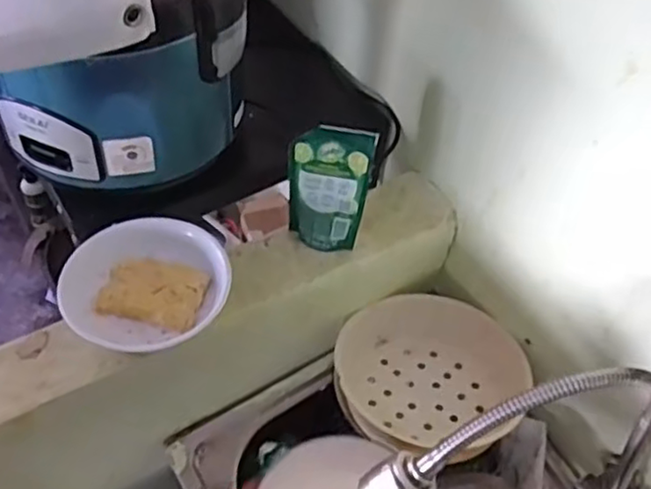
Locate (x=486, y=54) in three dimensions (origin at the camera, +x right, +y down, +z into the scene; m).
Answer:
(0.158, -0.185, 0.653)

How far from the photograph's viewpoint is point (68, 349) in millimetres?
647

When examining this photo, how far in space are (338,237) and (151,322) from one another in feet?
0.72

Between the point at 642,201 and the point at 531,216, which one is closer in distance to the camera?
the point at 642,201

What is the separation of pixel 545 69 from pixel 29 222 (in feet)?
4.20

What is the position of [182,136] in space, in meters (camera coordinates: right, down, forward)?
(-0.152, -0.114, 0.707)

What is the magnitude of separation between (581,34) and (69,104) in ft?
1.55

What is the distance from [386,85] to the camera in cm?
82.1

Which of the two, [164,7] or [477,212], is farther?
[477,212]

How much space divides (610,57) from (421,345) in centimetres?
44.1

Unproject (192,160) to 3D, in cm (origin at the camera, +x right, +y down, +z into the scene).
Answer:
(-14.3, -9.1, 72.0)

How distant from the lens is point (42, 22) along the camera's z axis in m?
0.40

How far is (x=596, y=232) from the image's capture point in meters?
0.63

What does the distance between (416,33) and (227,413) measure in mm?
501

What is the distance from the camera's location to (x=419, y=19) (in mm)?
718

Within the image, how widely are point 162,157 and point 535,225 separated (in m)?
0.40

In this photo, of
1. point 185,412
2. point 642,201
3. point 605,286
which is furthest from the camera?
point 185,412

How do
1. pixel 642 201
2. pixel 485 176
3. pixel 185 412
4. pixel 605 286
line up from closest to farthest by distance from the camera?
1. pixel 642 201
2. pixel 605 286
3. pixel 485 176
4. pixel 185 412

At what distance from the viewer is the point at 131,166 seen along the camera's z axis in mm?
651

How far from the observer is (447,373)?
826 mm

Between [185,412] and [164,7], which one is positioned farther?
[185,412]

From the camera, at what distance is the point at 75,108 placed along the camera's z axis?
65.4 cm

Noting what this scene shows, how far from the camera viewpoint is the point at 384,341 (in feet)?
2.81
